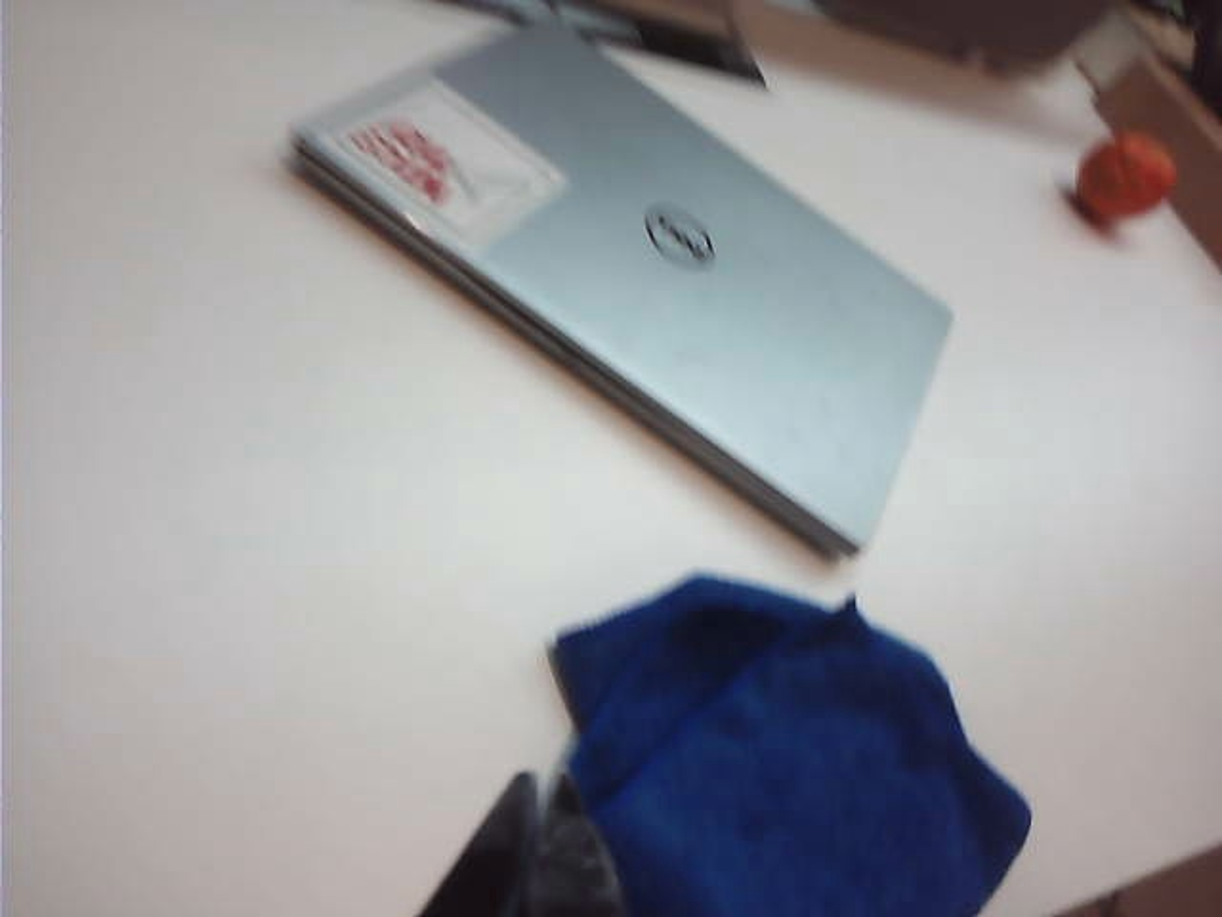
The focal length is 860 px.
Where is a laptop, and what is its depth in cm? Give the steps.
Position in the image: (650, 268)
Edges: (398, 74), (907, 446)
Apparent size = √((907 - 398)² + (446 - 74)²) = 630 px
Real size ≈ 32.1 cm
Depth = focal length × real size / apparent size = 860 × 32.1 / 630 = 43.8 cm
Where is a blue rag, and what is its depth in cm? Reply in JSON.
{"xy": [787, 770], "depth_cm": 31.5}
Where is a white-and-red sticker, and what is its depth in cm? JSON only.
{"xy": [442, 157], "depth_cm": 41.9}
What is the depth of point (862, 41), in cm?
80.2
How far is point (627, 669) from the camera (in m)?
0.307
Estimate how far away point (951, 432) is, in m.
0.503
